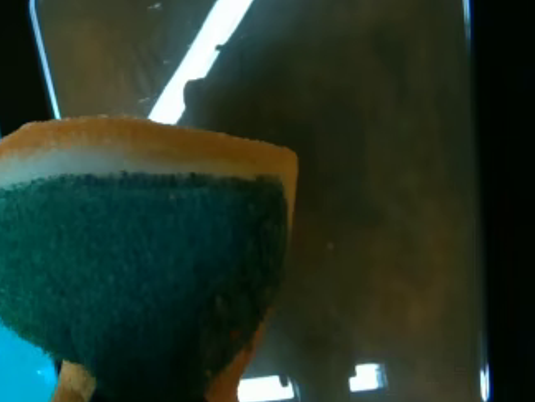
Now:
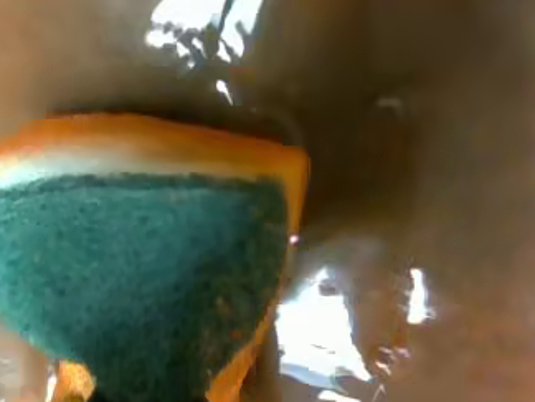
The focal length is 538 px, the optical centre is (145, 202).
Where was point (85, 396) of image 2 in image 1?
on the gripper
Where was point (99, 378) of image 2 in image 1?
on the gripper
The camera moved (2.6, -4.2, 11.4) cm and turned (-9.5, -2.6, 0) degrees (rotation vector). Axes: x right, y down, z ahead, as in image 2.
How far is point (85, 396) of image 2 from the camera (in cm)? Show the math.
Match in image 1: it moves with the camera, so can't triangulate
Depth by eye ~ 8.8 cm
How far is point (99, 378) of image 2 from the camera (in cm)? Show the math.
Match in image 1: it moves with the camera, so can't triangulate
Depth by eye ~ 7.9 cm
